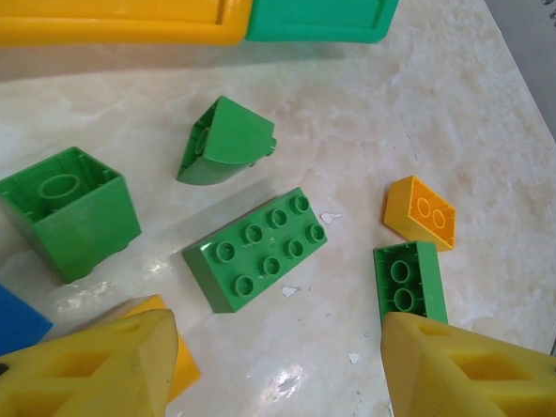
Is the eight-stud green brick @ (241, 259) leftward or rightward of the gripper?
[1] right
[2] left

[2]

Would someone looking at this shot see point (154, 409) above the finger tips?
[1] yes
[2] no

[2]

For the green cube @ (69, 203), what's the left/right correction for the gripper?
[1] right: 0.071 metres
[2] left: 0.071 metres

[2]

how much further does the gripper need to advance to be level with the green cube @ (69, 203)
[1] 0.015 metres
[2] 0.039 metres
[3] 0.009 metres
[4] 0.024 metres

[2]

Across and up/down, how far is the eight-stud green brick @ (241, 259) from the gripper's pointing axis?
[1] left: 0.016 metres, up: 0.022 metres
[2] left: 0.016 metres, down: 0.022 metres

[2]

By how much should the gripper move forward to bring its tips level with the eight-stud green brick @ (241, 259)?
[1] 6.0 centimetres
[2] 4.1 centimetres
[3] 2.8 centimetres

[1]

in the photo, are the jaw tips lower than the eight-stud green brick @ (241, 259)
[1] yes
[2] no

[1]

